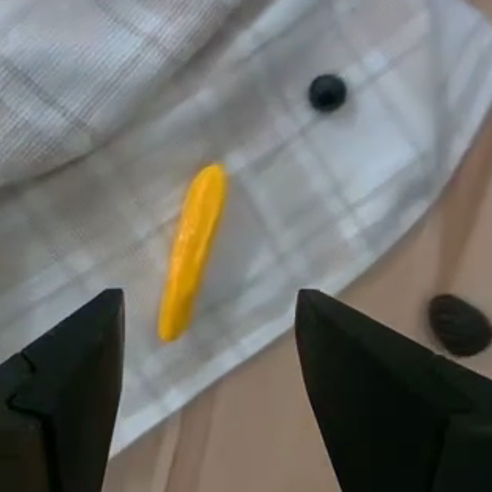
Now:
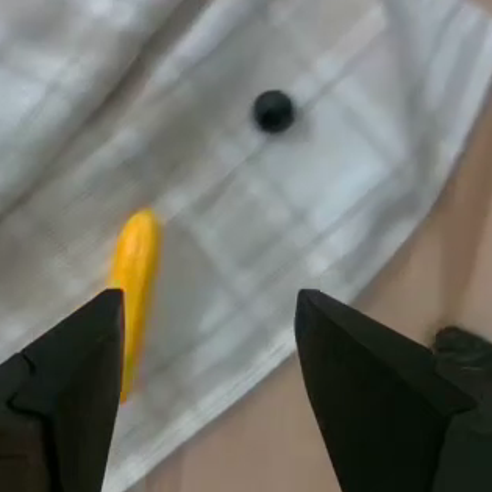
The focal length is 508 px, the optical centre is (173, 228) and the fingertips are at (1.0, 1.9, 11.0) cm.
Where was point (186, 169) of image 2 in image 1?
[248, 133]
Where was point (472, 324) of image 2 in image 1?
[463, 292]
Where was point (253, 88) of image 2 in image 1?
[312, 69]
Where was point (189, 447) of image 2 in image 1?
[227, 379]
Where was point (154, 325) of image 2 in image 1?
[211, 269]
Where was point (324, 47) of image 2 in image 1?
[375, 41]
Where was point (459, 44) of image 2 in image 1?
[477, 57]
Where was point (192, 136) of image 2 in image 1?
[256, 104]
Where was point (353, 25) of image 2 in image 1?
[402, 26]
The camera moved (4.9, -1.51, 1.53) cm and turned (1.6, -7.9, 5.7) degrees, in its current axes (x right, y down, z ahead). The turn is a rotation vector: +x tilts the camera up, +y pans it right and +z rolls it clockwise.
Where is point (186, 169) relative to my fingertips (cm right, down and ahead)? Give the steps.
Match in image 1: (248, 133)
Lens distortion: small
Corrected for the turn = (248, 133) rotated by (-1.6, 7.9, -5.7) degrees = (311, 134)
Parallax in x = 311 − 186 = 125 px
Pixels from centre = 311 − 173 = 138 px
Depth = (focal length × move right − pixels from centre × move ahead) ÷ parallax = (508 × 4.9 − 138 × 1.53) ÷ 125 = (2489.2 − 211.14) ÷ 125 = 2278.06 ÷ 125 = 18.2 cm
Right of the camera = (x − centre x) × depth ÷ focal length = (186 − 173) × 18.2 ÷ 508 = 0.5 cm
Down from the camera = (y − centre y) × depth ÷ focal length = (169 − 228) × 18.2 ÷ 508 = -2.1 cm
From the fingertips = (right, down, depth) − fingertips = (0.5, -2.1, 18.2) − (1.0, 1.9, 11.0) = (-0.5, -4.0, 7.2) cm
Between the fingers? no
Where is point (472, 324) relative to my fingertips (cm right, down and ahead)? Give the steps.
Match in image 1: (463, 292)
Lens distortion: small
Corrected for the turn = (463, 292) rotated by (-1.6, 7.9, -5.7) degrees = (572, 278)
Parallax in x = 572 − 472 = 100 px
Pixels from centre = 572 − 173 = 399 px
Depth = (focal length × move right − pixels from centre × move ahead) ÷ parallax = (508 × 4.9 − 399 × 1.53) ÷ 100 = (2489.2 − 610.47) ÷ 100 = 1878.73 ÷ 100 = 18.8 cm
Right of the camera = (x − centre x) × depth ÷ focal length = (472 − 173) × 18.8 ÷ 508 = 11.1 cm
Down from the camera = (y − centre y) × depth ÷ focal length = (324 − 228) × 18.8 ÷ 508 = 3.6 cm
From the fingertips = (right, down, depth) − fingertips = (11.1, 3.6, 18.8) − (1.0, 1.9, 11.0) = (10.1, 1.7, 7.8) cm
Between the fingers? no
